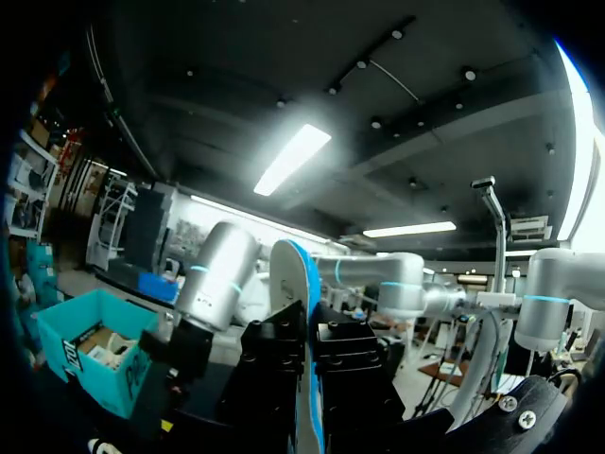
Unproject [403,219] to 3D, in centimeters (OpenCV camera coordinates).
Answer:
(215.4, -29.2, 417.1)

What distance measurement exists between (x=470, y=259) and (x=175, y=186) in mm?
8493

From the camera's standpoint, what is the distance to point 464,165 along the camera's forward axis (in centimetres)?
204.1

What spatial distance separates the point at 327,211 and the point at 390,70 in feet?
12.039

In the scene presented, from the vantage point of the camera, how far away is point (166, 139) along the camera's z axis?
2931mm

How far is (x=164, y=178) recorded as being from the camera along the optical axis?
4109 millimetres

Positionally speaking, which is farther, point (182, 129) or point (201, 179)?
point (201, 179)

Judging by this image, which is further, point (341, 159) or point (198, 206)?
point (198, 206)

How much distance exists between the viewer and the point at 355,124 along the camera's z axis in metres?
2.176

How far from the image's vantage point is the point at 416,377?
1871 mm

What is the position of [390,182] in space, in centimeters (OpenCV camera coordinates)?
(139.4, -85.4, 309.3)

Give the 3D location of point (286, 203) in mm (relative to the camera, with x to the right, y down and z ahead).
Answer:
(-469, -641, 4382)

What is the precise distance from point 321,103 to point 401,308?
2299 mm

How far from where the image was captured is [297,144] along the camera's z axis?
1.837 m

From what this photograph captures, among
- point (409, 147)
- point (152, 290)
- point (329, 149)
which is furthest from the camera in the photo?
point (329, 149)

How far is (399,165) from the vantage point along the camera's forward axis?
261.3 cm

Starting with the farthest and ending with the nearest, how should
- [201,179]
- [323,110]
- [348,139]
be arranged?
[201,179] > [348,139] > [323,110]

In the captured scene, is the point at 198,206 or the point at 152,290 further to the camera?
the point at 198,206

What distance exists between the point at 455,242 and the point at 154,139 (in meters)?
7.472

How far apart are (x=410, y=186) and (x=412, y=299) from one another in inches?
122.29

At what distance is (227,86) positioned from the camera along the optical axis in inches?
72.85

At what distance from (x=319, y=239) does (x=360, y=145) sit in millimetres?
3070

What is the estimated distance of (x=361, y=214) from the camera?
176.53 inches
